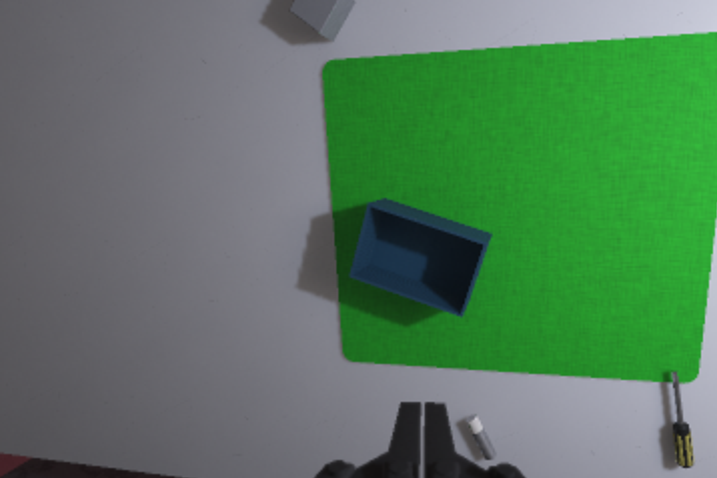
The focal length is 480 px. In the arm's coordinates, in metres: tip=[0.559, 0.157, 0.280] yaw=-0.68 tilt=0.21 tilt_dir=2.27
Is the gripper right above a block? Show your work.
Block: pixel (321, 5)
Where the gripper would land: (496, 244)
Error right in the picture ≈ -0.166 m
Error up in the picture ≈ 0.214 m
Picture right, in the arm's axes = (cos(yaw), sin(yaw)) = (cos(-0.68), sin(-0.68)) = (0.778, -0.629)
Picture up, in the arm's axes = (-sin(yaw), cos(yaw)) = (0.629, 0.778)
Move = error right · picture right + error up · picture up = -0.166 · (0.778, -0.629) + 0.214 · (0.629, 0.778) = (0.005, 0.271) m
Goal = tip + move = (0.559, 0.157) + (0.005, 0.271) = (0.564, 0.428) m
Distance to move = √(0.005² + 0.271²) = 0.271 m
Lined up (within 0.02 m)? 0.271 ≥ 0.02, so no
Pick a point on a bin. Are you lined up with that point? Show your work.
Bin: pixel (419, 255)
Where the gripper would land: (496, 244)
Error right in the picture ≈ -0.078 m
Error up in the picture ≈ -0.016 m
Picture right, in the arm's axes = (cos(yaw), sin(yaw)) = (cos(-0.68), sin(-0.68)) = (0.778, -0.629)
Picture up, in the arm's axes = (-sin(yaw), cos(yaw)) = (0.629, 0.778)
Move = error right · picture right + error up · picture up = -0.078 · (0.778, -0.629) + (-0.016) · (0.629, 0.778) = (-0.071, 0.037) m
Goal = tip + move = (0.559, 0.157) + (-0.071, 0.037) = (0.488, 0.194) m
Distance to move = √((-0.071)² + 0.037²) = 0.080 m
Lined up (within 0.02 m)? 0.080 ≥ 0.02, so no
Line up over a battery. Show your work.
Battery: pixel (481, 437)
Where the gripper would land: (496, 244)
Error right in the picture ≈ -0.004 m
Error up in the picture ≈ -0.213 m
Picture right, in the arm's axes = (cos(yaw), sin(yaw)) = (cos(-0.68), sin(-0.68)) = (0.778, -0.629)
Picture up, in the arm's axes = (-sin(yaw), cos(yaw)) = (0.629, 0.778)
Move = error right · picture right + error up · picture up = -0.004 · (0.778, -0.629) + (-0.213) · (0.629, 0.778) = (-0.137, -0.163) m
Goal = tip + move = (0.559, 0.157) + (-0.137, -0.163) = (0.422, -0.006) m
Distance to move = √((-0.137)² + (-0.163)²) = 0.213 m
Already lined up (within 0.02 m)? 0.213 ≥ 0.02, so no
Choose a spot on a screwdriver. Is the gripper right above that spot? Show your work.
Screwdriver: pixel (681, 431)
Where the gripper would land: (496, 244)
Error right in the picture ≈ 0.191 m
Error up in the picture ≈ -0.174 m
Picture right, in the arm's axes = (cos(yaw), sin(yaw)) = (cos(-0.68), sin(-0.68)) = (0.778, -0.629)
Picture up, in the arm's axes = (-sin(yaw), cos(yaw)) = (0.629, 0.778)
Move = error right · picture right + error up · picture up = 0.191 · (0.778, -0.629) + (-0.174) · (0.629, 0.778) = (0.039, -0.256) m
Goal = tip + move = (0.559, 0.157) + (0.039, -0.256) = (0.598, -0.099) m
Distance to move = √(0.039² + (-0.256)²) = 0.259 m
Lined up (within 0.02 m)? 0.259 ≥ 0.02, so no
